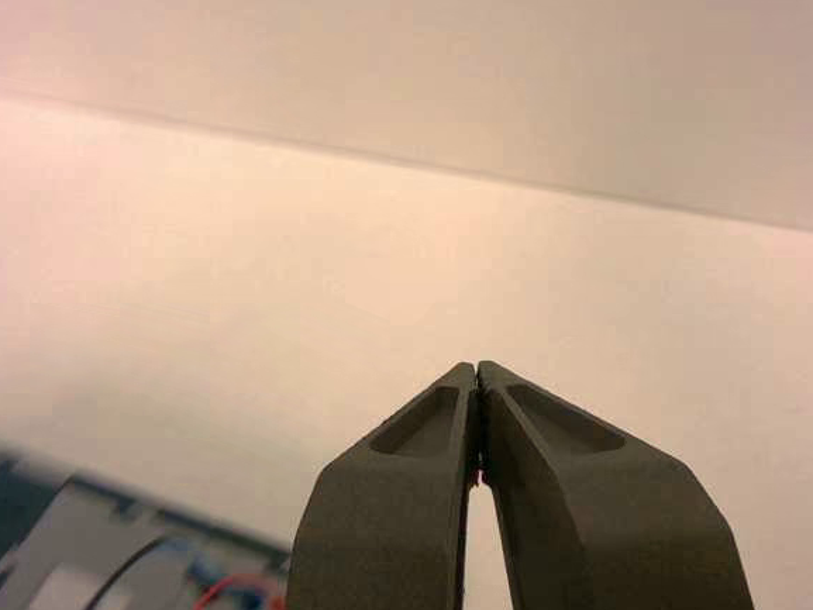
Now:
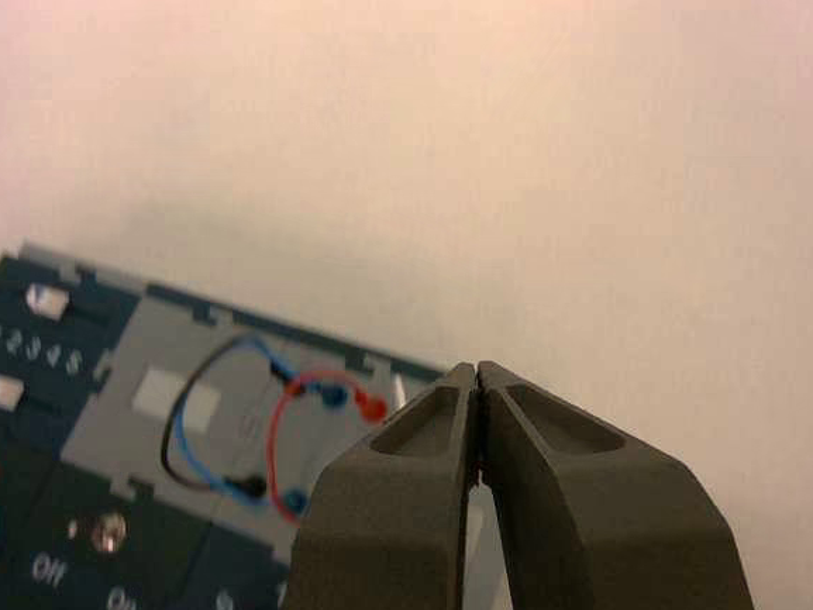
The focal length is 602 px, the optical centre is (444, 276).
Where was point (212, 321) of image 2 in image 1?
[132, 516]
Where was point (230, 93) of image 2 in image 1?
[183, 286]
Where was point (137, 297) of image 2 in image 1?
[56, 489]
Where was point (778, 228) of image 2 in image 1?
[682, 434]
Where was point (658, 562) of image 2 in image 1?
on the gripper
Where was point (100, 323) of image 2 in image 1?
[10, 516]
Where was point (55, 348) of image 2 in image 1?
out of view
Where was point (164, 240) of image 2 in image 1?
[93, 426]
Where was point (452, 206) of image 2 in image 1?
[386, 403]
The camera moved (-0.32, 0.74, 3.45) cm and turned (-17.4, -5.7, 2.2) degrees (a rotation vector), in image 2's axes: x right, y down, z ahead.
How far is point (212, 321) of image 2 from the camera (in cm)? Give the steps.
Match in image 1: (132, 516)
Lens distortion: small
With the camera's turn undone = (132, 516) rotated by (17.4, 5.7, -2.2) degrees = (228, 325)
Disparity in x = 228 − 212 = 16 px
Pixels from centre = 228 − 444 = -216 px
Depth = (focal length × move right − pixels from centre × move ahead) / disparity = (602 × (-0.32) − (-216) × 3.45) / 16 = (-192.64 − (-745.2)) / 16 = 552.56 / 16 = 34.5 cm
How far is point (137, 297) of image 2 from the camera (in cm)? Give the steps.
Match in image 1: (56, 489)
Lens distortion: small
With the camera's turn undone = (56, 489) rotated by (17.4, 5.7, -2.2) degrees = (159, 304)
Disparity in x = 159 − 137 = 22 px
Pixels from centre = 159 − 444 = -285 px
Depth = (focal length × move right − pixels from centre × move ahead) / disparity = (602 × (-0.32) − (-285) × 3.45) / 22 = (-192.64 − (-983.25)) / 22 = 790.61 / 22 = 35.9 cm
